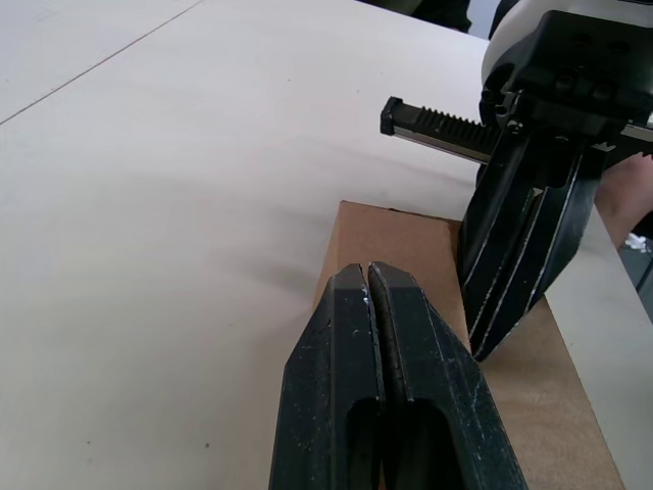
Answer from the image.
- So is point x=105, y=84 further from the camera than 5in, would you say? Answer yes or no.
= Yes
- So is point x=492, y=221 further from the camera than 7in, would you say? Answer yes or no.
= No
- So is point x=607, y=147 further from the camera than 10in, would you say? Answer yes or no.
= No
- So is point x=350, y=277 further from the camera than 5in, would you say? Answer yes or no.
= No
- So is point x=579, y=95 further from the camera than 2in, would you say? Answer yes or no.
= Yes
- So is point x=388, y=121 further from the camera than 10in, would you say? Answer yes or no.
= No
